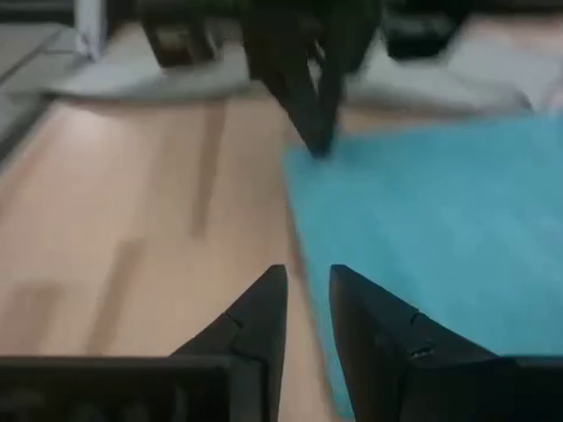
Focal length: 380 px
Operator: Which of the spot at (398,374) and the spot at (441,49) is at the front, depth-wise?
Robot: spot at (398,374)
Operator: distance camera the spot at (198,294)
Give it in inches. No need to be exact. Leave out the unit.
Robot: 7
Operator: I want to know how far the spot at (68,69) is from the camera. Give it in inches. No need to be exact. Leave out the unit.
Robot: 14
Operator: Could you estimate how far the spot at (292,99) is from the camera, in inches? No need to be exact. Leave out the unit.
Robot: 8
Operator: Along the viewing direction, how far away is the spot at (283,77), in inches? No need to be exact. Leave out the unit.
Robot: 8
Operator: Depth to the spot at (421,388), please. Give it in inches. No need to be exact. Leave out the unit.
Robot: 2
